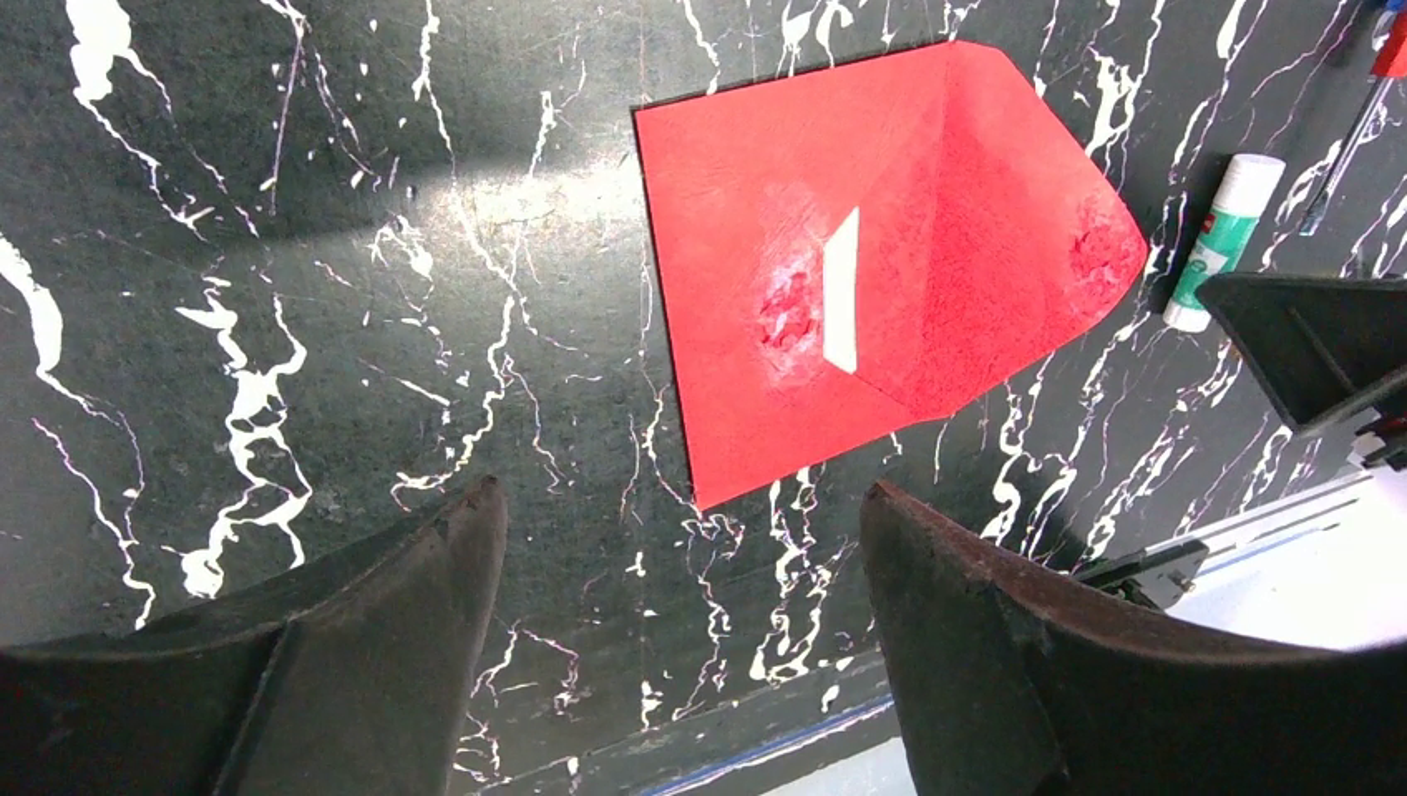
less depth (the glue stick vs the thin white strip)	The thin white strip.
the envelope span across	17.1 cm.
